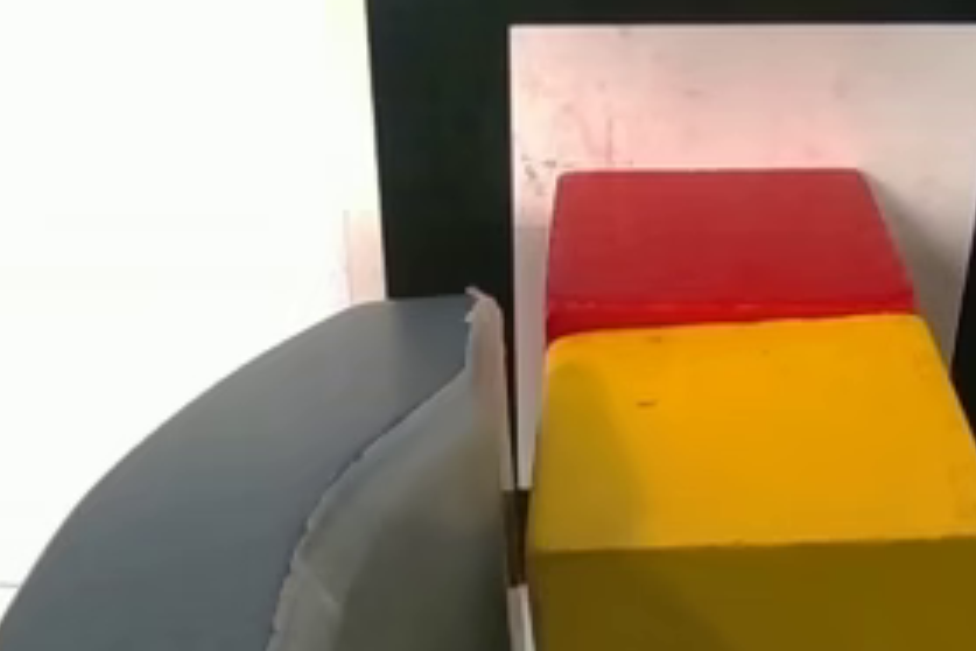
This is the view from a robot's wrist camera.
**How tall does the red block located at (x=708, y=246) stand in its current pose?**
4.0 cm.

